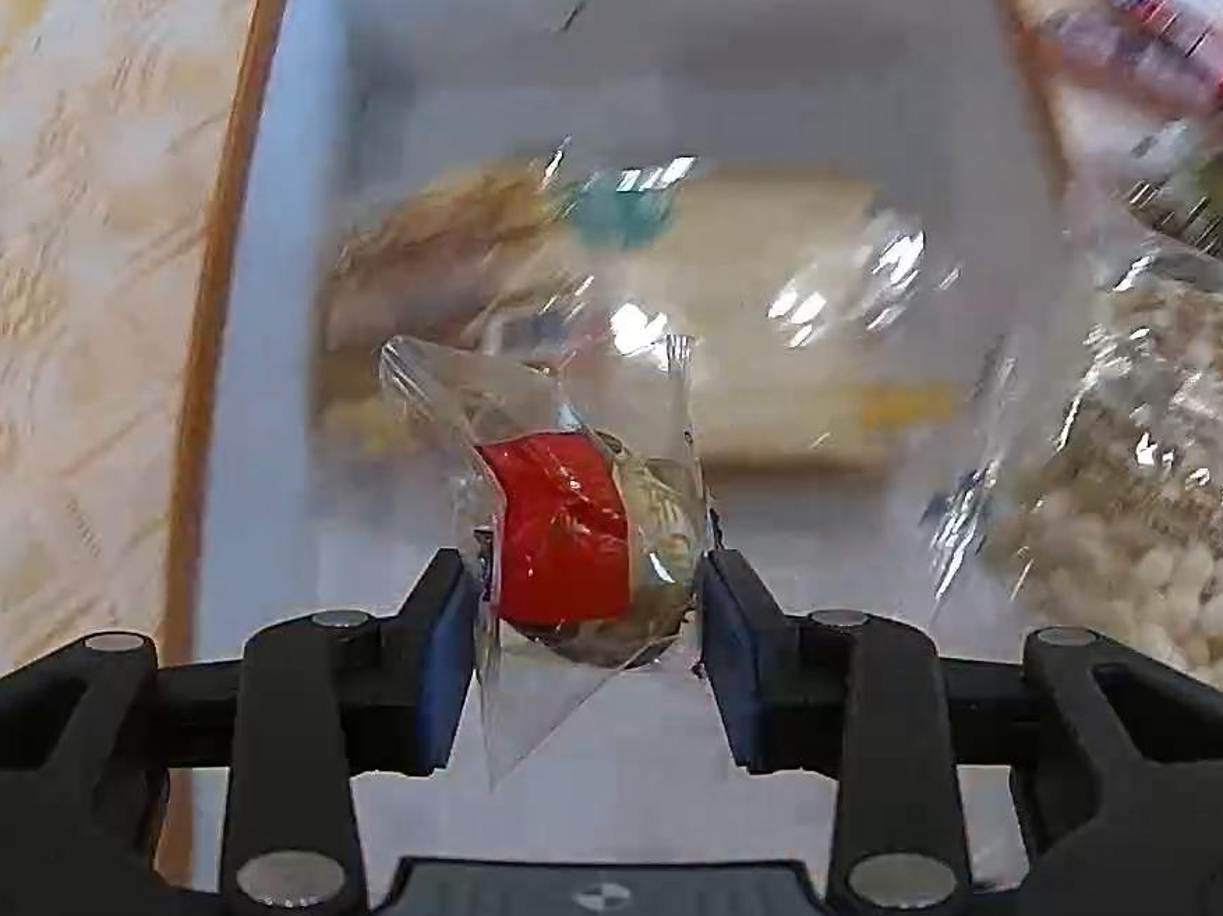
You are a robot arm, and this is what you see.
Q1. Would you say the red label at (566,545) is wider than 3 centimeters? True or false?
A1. false

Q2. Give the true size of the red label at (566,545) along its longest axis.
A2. approx. 2.5 centimeters

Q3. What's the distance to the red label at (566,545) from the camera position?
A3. approx. 13.0 centimeters

